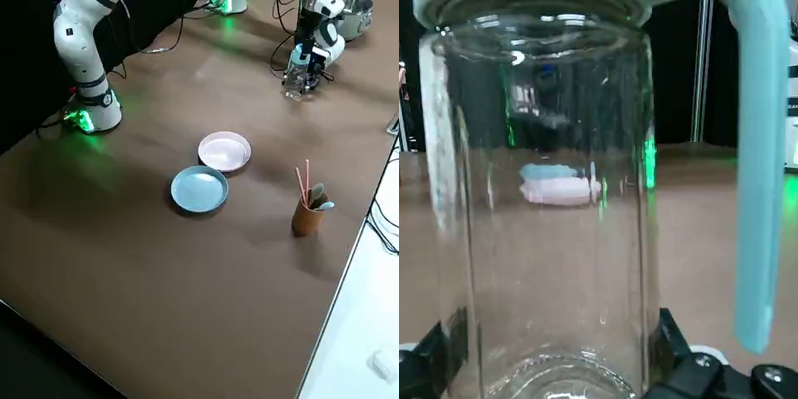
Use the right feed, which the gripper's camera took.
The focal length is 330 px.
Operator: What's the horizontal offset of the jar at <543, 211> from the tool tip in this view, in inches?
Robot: 0.1 inches left
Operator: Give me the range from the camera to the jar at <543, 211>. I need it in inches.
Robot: ~4.1 inches
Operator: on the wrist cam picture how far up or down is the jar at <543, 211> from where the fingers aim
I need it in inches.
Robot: 2.2 inches up
